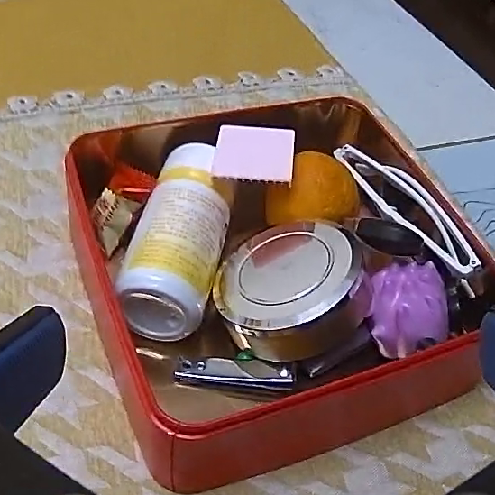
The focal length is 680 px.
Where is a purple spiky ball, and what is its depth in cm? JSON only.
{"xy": [407, 300], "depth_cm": 31.1}
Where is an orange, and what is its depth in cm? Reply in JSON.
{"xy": [315, 189], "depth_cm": 35.8}
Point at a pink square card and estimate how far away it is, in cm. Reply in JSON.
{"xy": [254, 153], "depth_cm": 35.9}
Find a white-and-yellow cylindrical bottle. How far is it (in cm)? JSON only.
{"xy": [178, 242], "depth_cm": 31.7}
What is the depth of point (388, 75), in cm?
57.3
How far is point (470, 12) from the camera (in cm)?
246.8
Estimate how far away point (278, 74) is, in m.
0.54
